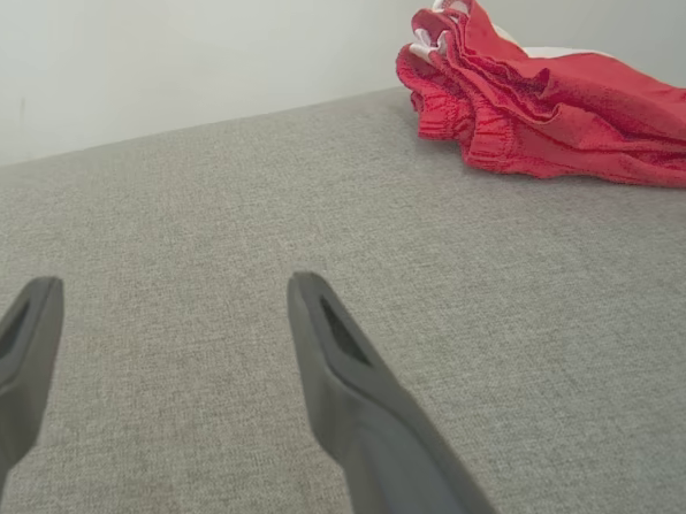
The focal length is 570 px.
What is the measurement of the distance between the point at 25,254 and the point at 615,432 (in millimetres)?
256

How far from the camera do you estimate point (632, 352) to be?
0.711ft

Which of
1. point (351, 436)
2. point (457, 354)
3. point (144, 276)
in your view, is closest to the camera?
point (351, 436)

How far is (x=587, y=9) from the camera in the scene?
625 millimetres

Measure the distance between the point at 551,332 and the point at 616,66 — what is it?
25.2 cm

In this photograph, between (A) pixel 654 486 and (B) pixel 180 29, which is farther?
(B) pixel 180 29

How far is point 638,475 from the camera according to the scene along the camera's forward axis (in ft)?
0.591

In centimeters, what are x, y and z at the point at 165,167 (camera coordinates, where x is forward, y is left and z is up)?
(34.3, 11.3, 5.9)

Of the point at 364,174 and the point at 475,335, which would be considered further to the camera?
the point at 364,174

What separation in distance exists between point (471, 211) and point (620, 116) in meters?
0.077

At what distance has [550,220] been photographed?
0.279 meters

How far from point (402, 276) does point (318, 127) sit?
0.179 meters

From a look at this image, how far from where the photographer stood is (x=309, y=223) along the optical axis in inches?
10.91

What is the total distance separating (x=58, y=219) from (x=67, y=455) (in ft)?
0.538

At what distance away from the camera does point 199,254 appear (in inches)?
10.09

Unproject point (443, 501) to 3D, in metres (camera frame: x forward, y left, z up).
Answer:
(0.069, -0.011, -0.029)

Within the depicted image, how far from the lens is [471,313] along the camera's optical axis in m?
0.228

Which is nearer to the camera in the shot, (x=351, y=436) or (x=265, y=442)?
(x=351, y=436)

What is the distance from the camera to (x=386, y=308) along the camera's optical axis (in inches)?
9.04

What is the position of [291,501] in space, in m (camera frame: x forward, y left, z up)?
(0.165, 0.015, -0.073)

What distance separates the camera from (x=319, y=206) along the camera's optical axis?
289mm

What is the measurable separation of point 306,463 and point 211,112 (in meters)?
0.457

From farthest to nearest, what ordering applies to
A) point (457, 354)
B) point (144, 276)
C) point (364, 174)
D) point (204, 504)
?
point (364, 174) → point (144, 276) → point (457, 354) → point (204, 504)
